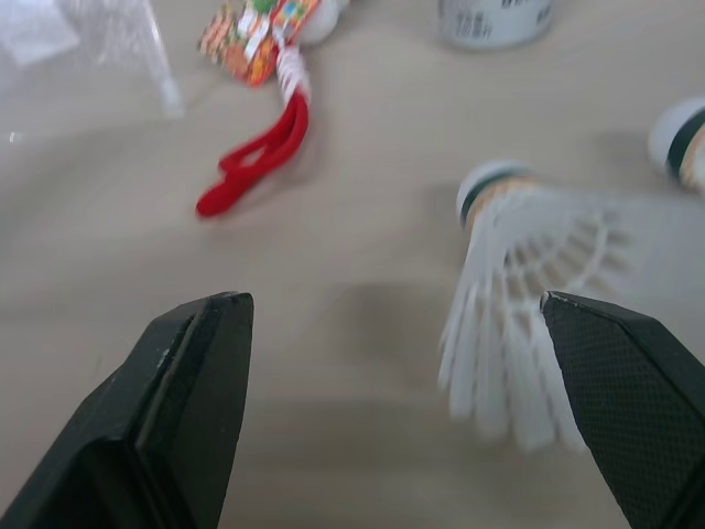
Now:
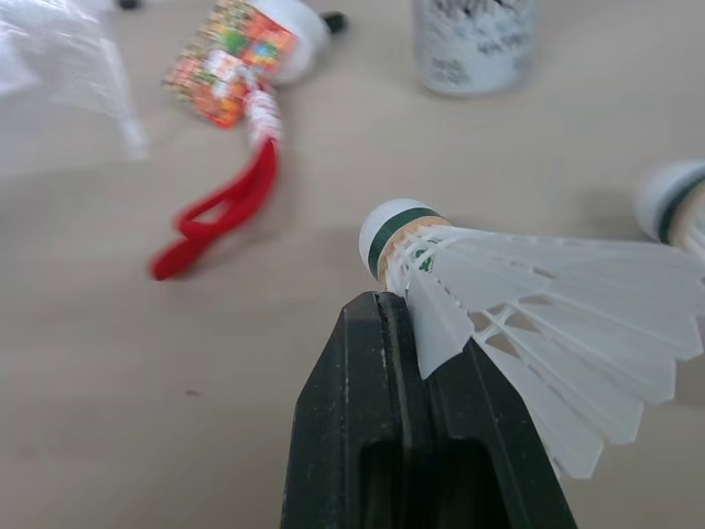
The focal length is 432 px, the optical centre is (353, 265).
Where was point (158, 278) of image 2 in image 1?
[205, 215]
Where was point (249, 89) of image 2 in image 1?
[280, 48]
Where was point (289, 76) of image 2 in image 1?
[315, 36]
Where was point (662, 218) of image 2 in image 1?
[673, 153]
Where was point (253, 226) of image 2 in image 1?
[288, 172]
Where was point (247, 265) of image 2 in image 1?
[283, 205]
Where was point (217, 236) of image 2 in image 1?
[257, 178]
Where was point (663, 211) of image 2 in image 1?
[678, 145]
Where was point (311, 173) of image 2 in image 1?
[340, 124]
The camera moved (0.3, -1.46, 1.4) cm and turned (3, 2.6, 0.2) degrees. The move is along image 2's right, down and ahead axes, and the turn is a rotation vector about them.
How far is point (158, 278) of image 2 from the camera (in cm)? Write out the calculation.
Match in image 1: (205, 215)
Lens distortion: small
Corrected for the turn = (205, 215) rotated by (-3, -2.6, -0.2) degrees = (183, 238)
Disparity in y = 238 - 278 = -40 px
Pixels from centre = 238 - 265 = -27 px
Depth = (focal length · move down - pixels from centre · move ahead) / disparity = (432 · (-1.46) - (-27) · 1.4) / (-40) = (-630.72 - (-37.8)) / (-40) = -592.92 / (-40) = 14.8 cm
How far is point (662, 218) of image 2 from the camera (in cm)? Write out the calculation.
Match in image 1: (673, 153)
Lens distortion: small
Corrected for the turn = (673, 153) rotated by (-3, -2.6, -0.2) degrees = (640, 179)
Disparity in y = 179 - 218 = -39 px
Pixels from centre = 179 - 265 = -86 px
Depth = (focal length · move down - pixels from centre · move ahead) / disparity = (432 · (-1.46) - (-86) · 1.4) / (-39) = (-630.72 - (-120.4)) / (-39) = -510.32 / (-39) = 13.1 cm
